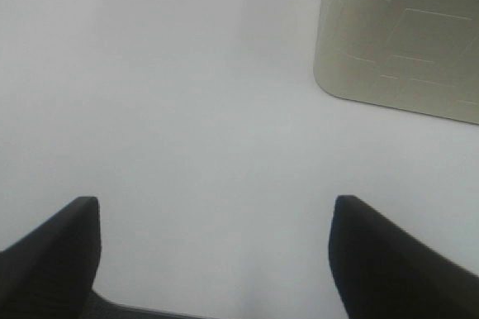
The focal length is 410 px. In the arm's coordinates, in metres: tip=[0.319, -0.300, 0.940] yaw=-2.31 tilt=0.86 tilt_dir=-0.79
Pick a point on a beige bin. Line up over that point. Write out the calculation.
Beige bin: pixel (400, 26)
Where the gripper would land: (191, 294)
Gap right in the picture ≈ 0.139 m
Gap up in the picture ≈ 0.164 m
Picture right, in the arm's axes = (cos(yaw), sin(yaw)) = (cos(-2.31), sin(-2.31)) = (-0.674, -0.739)
Picture up, in the arm's axes = (-sin(yaw), cos(yaw)) = (0.739, -0.674)
Move = gap right × picture right + gap up × picture up = 0.139 × (-0.674, -0.739) + 0.164 × (0.739, -0.674) = (0.028, -0.213) m
New position = tip + move = (0.319, -0.300) + (0.028, -0.213) = (0.347, -0.513) m
Distance to move = √(0.028² + (-0.213)²) = 0.215 m
Lined up before moving (within 0.02 m)? 0.215 ≥ 0.02, so no
